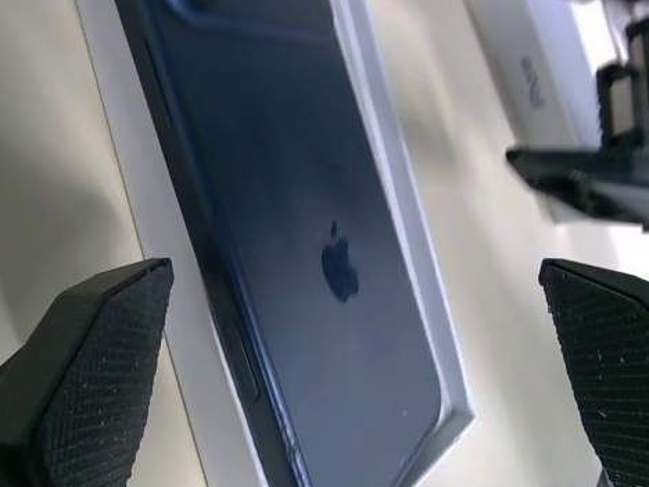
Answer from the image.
the spot at column 373, row 72 distance to camera: 0.203 metres
farther one between the spot at column 620, row 74 and the spot at column 103, row 476: The spot at column 620, row 74
farther item, the spot at column 447, row 215 vs the spot at column 529, row 172: The spot at column 447, row 215
